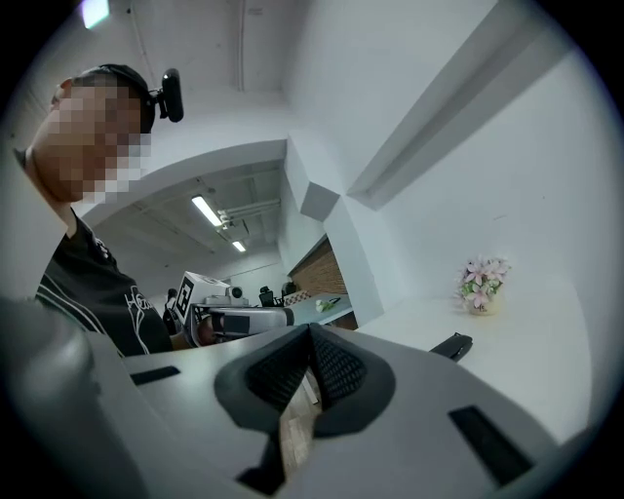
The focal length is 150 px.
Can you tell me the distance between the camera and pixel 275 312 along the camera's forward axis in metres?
0.187

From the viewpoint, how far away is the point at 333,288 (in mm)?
1908

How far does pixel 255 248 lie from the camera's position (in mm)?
5246

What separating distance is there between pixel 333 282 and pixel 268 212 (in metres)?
2.571

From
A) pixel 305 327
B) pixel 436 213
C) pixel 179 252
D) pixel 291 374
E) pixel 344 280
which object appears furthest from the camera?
pixel 179 252

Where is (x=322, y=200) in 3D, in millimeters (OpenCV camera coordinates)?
(71, -320, 943)

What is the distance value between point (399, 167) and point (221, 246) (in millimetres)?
5775

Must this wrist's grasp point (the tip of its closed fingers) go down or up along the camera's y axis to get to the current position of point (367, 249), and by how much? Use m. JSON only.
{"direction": "up", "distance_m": 0.046}

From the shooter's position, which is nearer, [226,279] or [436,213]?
[436,213]

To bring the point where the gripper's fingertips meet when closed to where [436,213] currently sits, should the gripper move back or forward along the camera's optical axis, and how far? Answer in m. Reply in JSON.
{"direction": "forward", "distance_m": 0.399}

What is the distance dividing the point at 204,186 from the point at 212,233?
7.760ft

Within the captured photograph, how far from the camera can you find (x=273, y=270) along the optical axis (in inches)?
203.03

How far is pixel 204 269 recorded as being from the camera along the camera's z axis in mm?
4704

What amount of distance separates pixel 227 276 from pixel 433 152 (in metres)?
5.798

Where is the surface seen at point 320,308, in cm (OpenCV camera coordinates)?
(7.3, 50.0, 118.0)

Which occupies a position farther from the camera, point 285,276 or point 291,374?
point 285,276

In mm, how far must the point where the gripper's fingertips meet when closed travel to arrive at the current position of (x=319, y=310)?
1173

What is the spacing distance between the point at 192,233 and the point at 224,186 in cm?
221.4

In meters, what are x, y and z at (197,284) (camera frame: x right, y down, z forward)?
(-0.151, 0.047, 0.164)

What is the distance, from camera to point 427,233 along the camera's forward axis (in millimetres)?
571

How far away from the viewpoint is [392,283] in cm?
76.1

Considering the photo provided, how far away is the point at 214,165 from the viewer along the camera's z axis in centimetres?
95.7

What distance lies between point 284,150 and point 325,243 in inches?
42.77

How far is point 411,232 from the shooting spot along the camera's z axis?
0.653m

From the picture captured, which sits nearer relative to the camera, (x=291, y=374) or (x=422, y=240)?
(x=291, y=374)

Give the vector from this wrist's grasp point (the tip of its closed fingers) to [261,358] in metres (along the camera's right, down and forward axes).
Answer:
(-0.016, -0.002, -0.049)

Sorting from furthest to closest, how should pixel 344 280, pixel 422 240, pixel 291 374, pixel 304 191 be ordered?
pixel 344 280 > pixel 304 191 > pixel 422 240 > pixel 291 374
